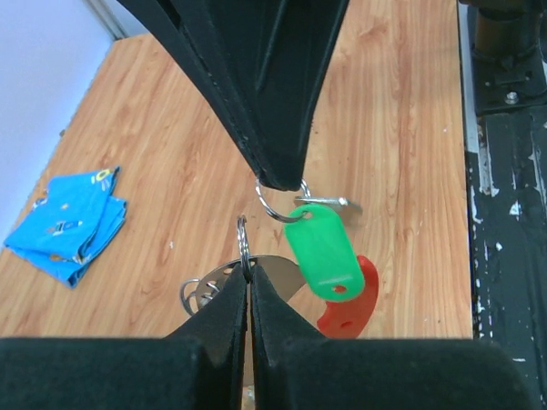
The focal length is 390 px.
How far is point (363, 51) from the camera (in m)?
0.579
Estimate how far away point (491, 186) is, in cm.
40.4
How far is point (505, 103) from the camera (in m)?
0.438
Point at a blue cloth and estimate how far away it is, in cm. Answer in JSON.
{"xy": [65, 232], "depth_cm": 59.1}
